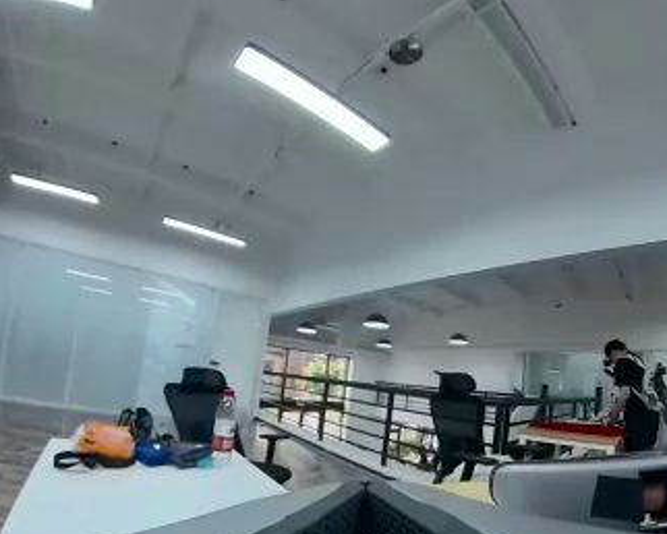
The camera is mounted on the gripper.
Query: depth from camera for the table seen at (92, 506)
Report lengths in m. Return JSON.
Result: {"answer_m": 0.42}
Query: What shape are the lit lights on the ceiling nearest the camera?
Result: They are long, thin rectangles.
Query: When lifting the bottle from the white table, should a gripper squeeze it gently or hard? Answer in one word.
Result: Gently
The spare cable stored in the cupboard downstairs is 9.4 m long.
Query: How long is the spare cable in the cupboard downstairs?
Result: The spare cable is 9.4 m long.
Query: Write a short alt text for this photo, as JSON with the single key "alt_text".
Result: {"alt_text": "A bright loft-style office with white tables, black office chairs, a dark railing and a person standing at a table on the right."}
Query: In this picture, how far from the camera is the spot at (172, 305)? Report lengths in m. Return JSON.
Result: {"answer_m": 5.02}
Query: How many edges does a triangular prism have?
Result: A triangular prism has nine edges.
